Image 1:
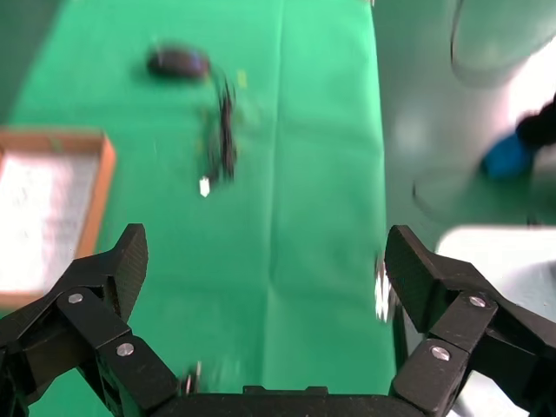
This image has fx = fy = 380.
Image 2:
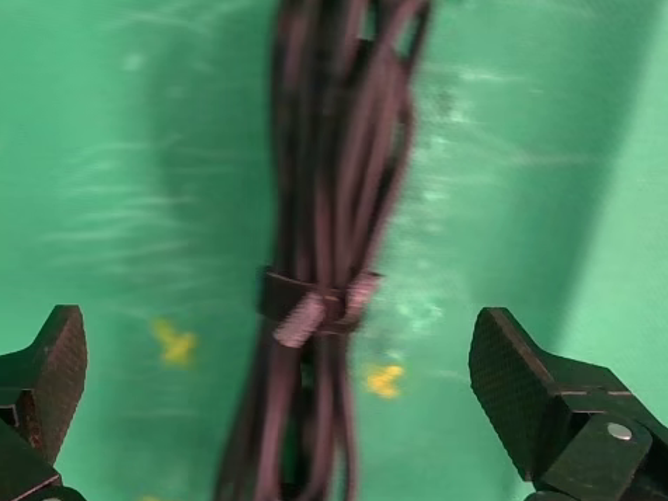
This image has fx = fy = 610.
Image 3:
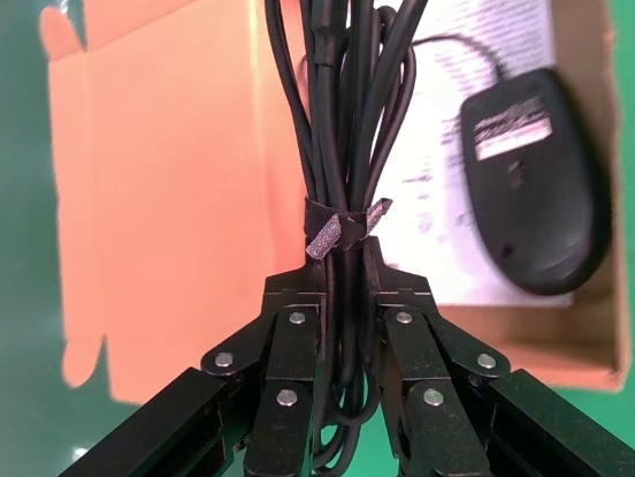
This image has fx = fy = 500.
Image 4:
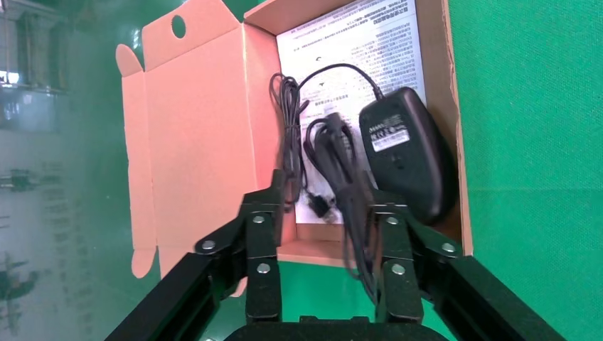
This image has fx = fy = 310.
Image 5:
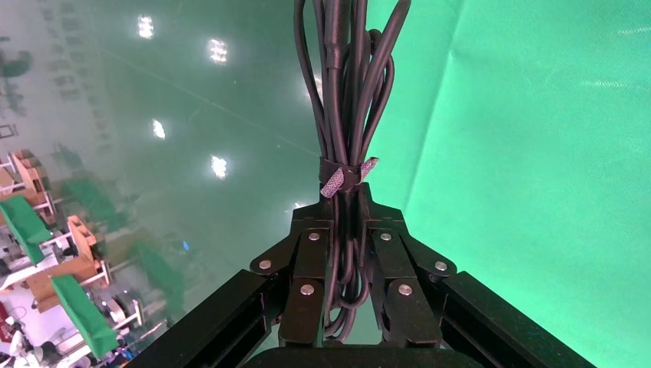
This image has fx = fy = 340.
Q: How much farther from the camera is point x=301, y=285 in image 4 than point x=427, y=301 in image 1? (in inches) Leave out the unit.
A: 7.9
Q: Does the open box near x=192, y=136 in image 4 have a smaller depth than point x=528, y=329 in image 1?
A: no
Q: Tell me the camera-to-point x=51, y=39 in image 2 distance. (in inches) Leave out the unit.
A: 6.2
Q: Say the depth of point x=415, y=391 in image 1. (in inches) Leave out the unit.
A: 3.0
